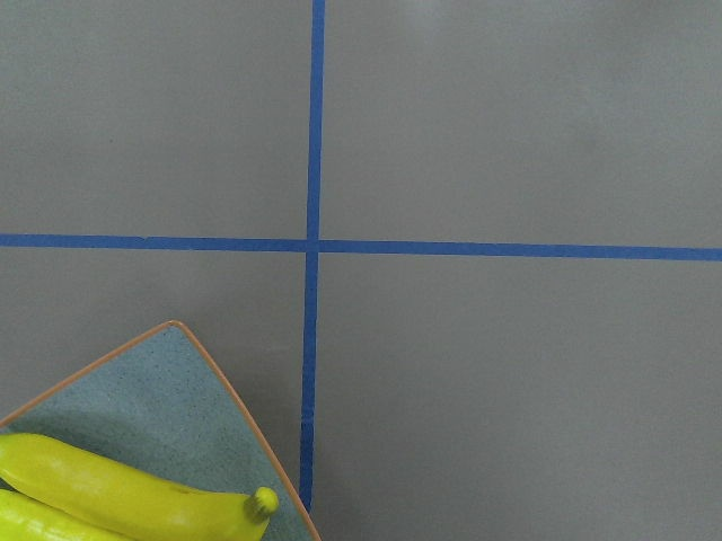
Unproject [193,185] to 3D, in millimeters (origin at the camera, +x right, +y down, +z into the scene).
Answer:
(-136, -71, 424)

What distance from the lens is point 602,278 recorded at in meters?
0.421

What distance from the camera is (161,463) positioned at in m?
0.373

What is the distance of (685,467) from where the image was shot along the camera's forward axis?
0.412 m

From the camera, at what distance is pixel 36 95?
0.428 meters

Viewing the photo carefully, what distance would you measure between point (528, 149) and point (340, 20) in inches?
7.40

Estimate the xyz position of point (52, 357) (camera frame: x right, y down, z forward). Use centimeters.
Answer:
(-24.5, 6.8, 41.5)

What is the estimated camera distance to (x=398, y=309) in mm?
418

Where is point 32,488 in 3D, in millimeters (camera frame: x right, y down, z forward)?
(-210, 138, 333)

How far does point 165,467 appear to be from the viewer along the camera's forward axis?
372mm

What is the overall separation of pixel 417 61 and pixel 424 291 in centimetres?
18.9

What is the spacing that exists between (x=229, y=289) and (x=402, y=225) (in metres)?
0.147

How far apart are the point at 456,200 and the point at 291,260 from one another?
0.465 feet

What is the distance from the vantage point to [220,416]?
359 mm

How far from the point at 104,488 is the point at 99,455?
0.026 meters

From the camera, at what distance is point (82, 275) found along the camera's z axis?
419 millimetres

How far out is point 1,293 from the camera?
1.369ft
